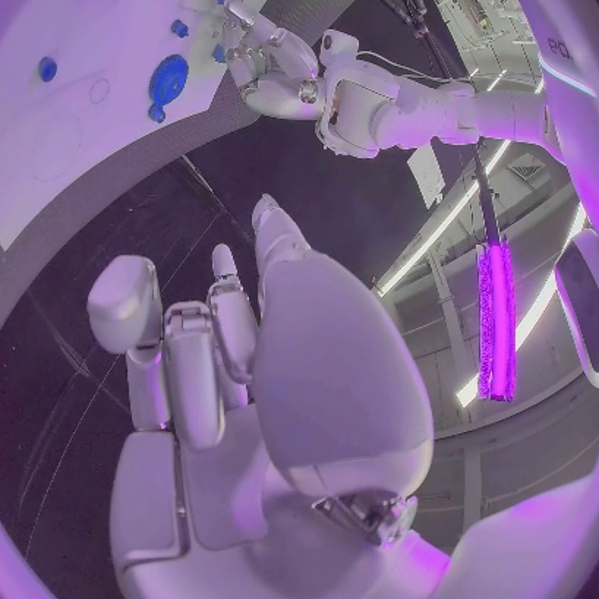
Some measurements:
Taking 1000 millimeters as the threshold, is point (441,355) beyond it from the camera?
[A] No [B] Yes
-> [B] Yes
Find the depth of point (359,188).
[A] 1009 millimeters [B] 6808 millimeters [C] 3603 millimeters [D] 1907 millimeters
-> [A] 1009 millimeters
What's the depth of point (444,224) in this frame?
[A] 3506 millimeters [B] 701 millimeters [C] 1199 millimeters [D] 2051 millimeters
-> [D] 2051 millimeters
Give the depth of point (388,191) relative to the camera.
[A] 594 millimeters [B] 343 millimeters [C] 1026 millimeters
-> [C] 1026 millimeters
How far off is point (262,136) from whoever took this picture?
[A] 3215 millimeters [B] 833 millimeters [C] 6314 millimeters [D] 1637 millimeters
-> [B] 833 millimeters
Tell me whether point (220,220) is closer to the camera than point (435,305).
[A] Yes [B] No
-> [A] Yes
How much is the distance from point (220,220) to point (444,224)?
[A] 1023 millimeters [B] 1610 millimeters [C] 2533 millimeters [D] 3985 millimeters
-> [C] 2533 millimeters
